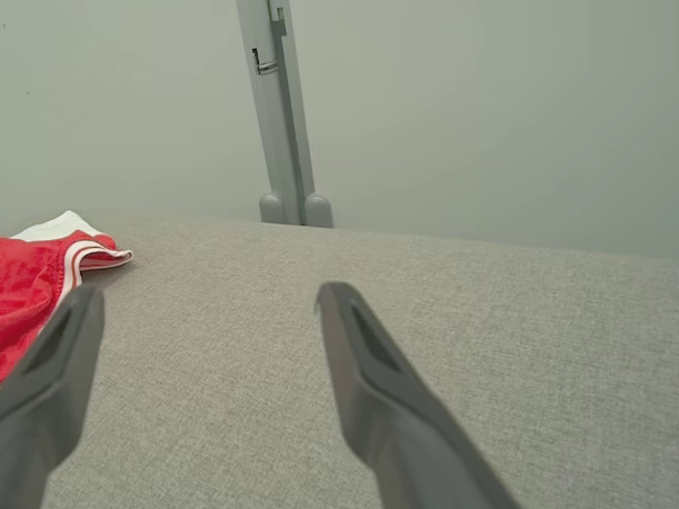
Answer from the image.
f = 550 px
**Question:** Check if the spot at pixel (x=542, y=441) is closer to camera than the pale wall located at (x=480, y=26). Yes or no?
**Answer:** Yes

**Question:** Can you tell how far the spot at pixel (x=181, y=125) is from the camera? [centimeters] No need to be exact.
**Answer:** Looks like 80 centimeters.

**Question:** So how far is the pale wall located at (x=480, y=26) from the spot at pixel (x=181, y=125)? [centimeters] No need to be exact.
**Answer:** That's roughly 42 centimeters.

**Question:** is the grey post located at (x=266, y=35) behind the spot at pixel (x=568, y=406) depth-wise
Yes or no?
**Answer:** Yes

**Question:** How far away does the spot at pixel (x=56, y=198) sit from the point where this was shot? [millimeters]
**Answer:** About 1012 millimeters.

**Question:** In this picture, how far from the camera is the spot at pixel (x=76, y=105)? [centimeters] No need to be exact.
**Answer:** Approximately 86 centimeters.

